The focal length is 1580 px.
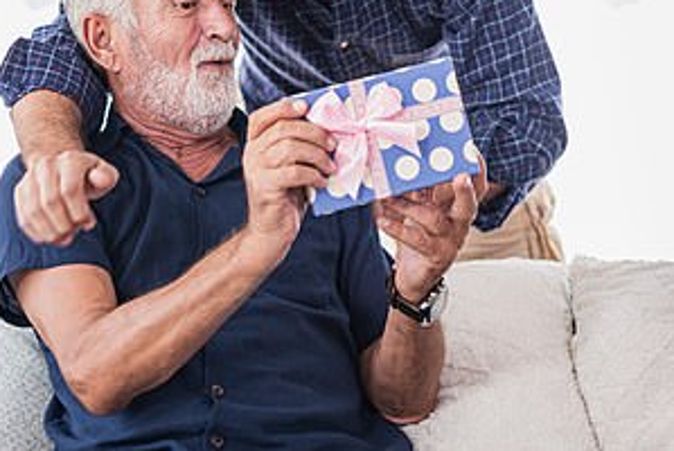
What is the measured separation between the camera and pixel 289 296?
6.77 ft

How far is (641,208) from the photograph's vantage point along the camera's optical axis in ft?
11.0

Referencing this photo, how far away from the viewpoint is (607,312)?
2.34m

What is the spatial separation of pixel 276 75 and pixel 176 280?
462mm

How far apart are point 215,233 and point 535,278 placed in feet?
1.90

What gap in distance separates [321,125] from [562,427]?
0.65 m

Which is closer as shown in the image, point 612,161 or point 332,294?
point 332,294

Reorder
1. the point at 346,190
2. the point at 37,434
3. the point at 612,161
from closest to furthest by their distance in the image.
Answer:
the point at 346,190
the point at 37,434
the point at 612,161

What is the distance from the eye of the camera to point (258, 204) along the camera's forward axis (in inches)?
73.1

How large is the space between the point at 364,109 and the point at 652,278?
0.74 metres

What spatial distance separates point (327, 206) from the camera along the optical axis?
1.86 m

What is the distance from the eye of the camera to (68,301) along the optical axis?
6.38 ft

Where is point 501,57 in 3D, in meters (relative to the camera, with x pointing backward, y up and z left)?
(-2.25, 0.24, -0.24)

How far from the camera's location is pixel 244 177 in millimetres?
2019

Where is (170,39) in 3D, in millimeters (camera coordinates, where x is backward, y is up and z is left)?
(-2050, 240, 215)

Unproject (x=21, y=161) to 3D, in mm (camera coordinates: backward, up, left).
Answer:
(-2030, 82, 400)

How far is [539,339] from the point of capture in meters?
2.32

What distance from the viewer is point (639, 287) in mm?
2359

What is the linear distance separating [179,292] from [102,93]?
0.35 metres

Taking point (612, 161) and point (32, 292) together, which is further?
point (612, 161)

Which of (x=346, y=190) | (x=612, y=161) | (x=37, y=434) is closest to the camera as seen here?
(x=346, y=190)

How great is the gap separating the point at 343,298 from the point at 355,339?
0.19 ft
